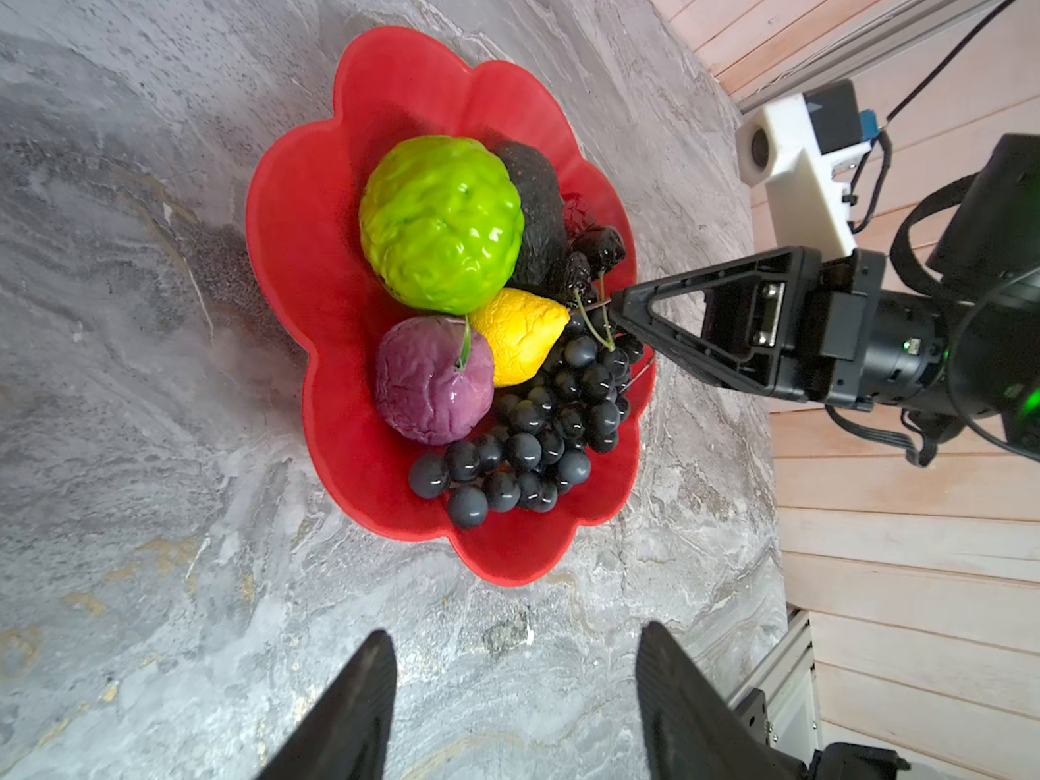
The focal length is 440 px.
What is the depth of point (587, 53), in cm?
38.9
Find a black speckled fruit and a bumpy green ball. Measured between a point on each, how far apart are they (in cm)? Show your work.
Black speckled fruit: at (543, 248), depth ≈ 24.7 cm
Bumpy green ball: at (442, 218), depth ≈ 18.0 cm
Gap across the image ≈ 4.6 cm
Depth gap = 24.7 - 18.0 = 6.7 cm
Straight-line distance = √(gap across the image² + depth gap²) = √(4.6² + 6.7²) = 8.1 cm
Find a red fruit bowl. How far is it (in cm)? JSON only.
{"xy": [407, 89], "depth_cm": 20.7}
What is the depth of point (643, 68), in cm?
45.7
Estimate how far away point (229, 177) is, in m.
0.19
